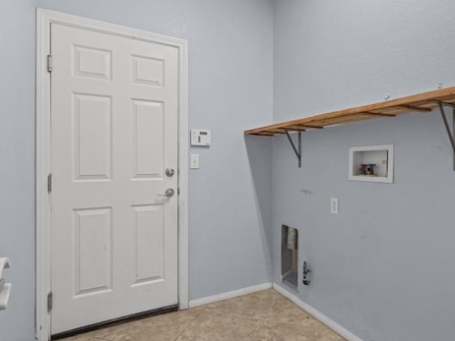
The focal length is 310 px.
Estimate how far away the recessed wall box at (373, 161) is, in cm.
187.0
